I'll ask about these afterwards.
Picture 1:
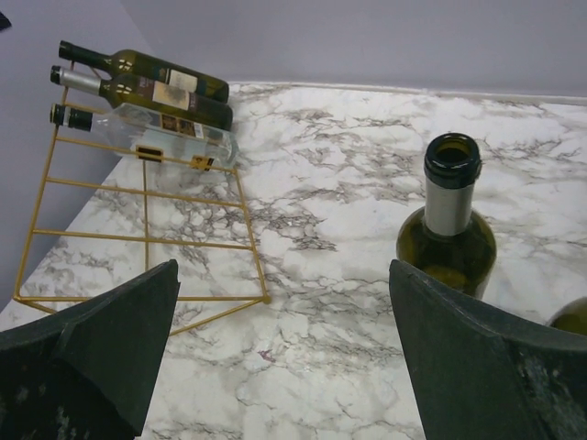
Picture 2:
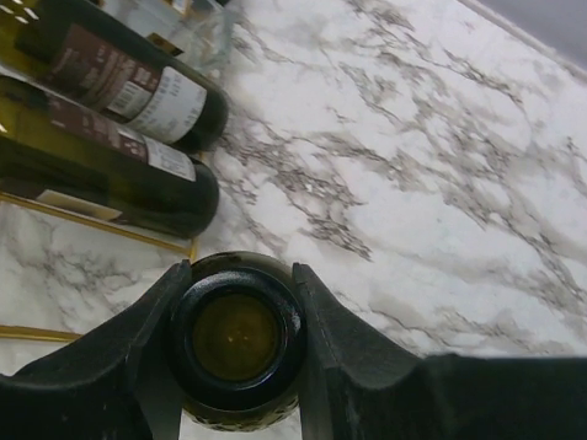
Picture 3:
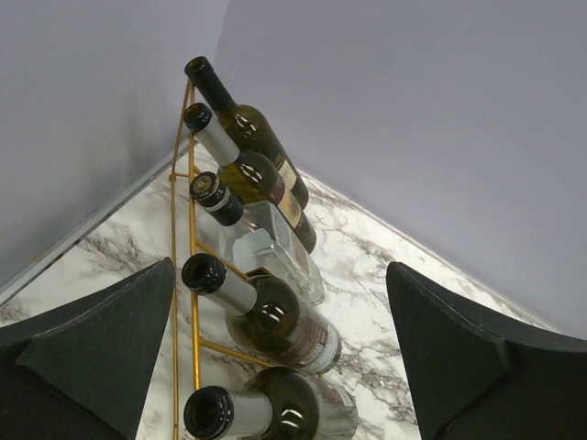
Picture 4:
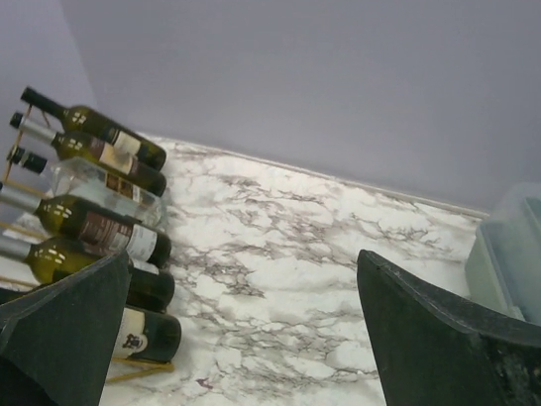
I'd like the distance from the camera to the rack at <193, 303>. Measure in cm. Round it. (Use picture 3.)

27 centimetres.

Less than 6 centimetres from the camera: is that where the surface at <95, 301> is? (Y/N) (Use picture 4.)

N.

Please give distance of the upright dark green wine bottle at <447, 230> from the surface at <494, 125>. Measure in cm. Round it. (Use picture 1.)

Looks like 40 centimetres.

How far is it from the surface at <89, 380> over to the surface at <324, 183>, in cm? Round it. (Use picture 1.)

approx 51 centimetres

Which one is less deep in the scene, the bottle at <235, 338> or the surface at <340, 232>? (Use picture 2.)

That's the bottle at <235, 338>.

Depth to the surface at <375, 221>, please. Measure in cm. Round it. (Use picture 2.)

Roughly 47 centimetres.

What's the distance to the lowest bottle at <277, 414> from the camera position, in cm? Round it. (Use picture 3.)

The depth is 26 centimetres.

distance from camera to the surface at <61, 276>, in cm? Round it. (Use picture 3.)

Roughly 44 centimetres.

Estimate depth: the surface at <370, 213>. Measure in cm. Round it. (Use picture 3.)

I'd estimate 73 centimetres.

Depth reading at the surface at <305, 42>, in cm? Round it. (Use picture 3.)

The depth is 58 centimetres.

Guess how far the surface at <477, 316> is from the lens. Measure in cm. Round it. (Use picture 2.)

46 centimetres.

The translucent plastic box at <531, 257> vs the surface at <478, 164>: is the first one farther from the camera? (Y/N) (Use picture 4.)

N.

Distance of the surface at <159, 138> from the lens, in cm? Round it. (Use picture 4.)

About 98 centimetres from the camera.

